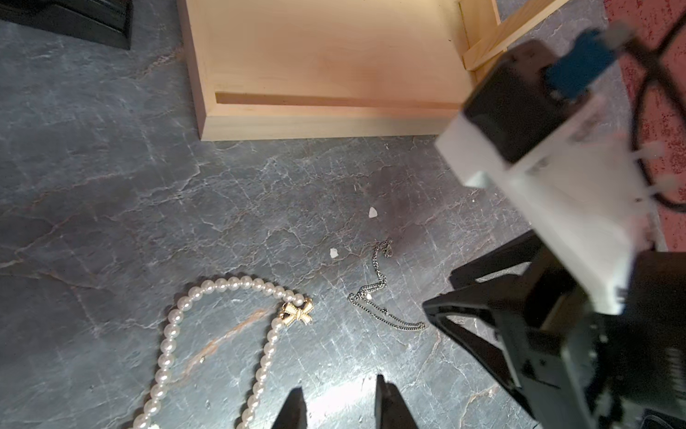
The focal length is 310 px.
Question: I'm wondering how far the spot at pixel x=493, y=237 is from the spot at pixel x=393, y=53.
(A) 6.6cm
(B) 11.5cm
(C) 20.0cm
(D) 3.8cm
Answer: (C)

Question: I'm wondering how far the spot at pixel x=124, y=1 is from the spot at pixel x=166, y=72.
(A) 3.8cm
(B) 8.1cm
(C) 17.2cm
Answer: (A)

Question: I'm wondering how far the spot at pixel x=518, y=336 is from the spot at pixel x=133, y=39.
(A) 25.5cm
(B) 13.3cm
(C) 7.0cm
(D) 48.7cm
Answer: (A)

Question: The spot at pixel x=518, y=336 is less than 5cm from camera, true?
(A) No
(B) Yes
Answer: (A)

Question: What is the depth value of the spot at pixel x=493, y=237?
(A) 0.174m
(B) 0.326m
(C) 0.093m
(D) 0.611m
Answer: (B)

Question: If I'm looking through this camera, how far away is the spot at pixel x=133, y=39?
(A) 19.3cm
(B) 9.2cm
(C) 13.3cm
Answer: (A)

